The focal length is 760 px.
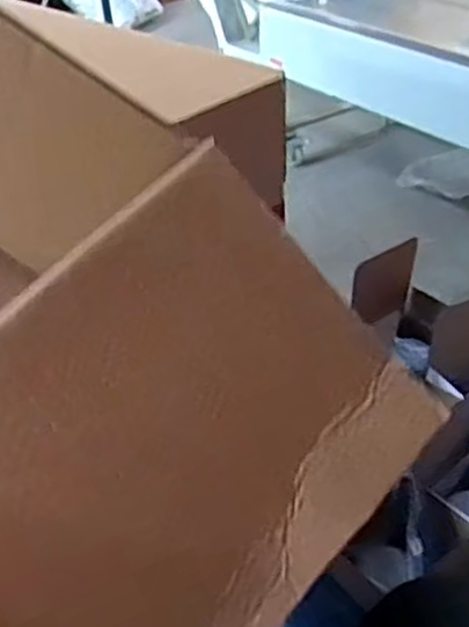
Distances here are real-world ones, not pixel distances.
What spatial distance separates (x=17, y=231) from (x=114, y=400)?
42.9 centimetres

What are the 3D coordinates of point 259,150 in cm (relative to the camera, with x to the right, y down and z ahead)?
(3.1, -19.8, 94.4)

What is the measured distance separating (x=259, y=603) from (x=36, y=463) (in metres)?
0.146

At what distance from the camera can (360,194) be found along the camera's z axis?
1943 mm

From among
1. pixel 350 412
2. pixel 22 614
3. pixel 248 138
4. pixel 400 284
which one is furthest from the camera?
pixel 400 284

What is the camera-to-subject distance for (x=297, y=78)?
6.193 ft

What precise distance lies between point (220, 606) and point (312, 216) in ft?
4.611

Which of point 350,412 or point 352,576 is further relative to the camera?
point 352,576

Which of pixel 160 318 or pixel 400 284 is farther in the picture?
pixel 400 284

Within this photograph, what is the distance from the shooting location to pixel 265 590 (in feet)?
1.351

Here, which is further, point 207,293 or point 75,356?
point 207,293

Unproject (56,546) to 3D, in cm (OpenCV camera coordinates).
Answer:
(-9.1, 12.0, 37.9)

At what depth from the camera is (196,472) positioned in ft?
1.359

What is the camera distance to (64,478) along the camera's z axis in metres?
0.383

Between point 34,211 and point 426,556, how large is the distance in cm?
53.9

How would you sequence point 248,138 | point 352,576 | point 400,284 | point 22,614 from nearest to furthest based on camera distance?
point 22,614
point 352,576
point 248,138
point 400,284

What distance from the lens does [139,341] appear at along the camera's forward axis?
415 mm

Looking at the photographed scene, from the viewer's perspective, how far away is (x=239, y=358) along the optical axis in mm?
439

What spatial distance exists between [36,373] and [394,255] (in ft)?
2.419

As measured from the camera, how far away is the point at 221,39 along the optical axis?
212.0 centimetres

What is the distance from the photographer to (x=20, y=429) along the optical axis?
1.239 feet

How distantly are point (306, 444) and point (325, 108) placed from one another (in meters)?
1.540

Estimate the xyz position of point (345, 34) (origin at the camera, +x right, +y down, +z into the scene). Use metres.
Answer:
(0.241, -0.600, 1.690)
